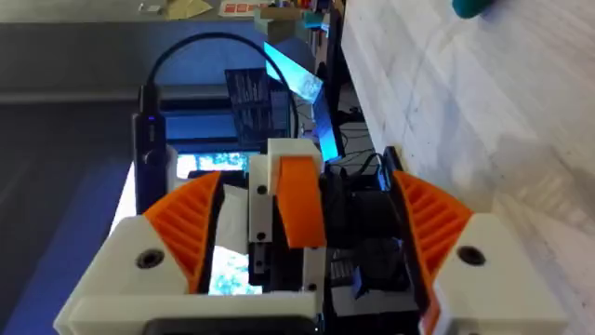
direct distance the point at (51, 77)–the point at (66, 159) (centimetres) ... 107
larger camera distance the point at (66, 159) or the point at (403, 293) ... point at (66, 159)
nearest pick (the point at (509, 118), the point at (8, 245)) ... point at (509, 118)
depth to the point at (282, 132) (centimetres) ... 242
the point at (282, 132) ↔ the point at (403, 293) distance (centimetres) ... 133
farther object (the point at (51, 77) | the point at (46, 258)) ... point at (51, 77)
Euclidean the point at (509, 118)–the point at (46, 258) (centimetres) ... 357
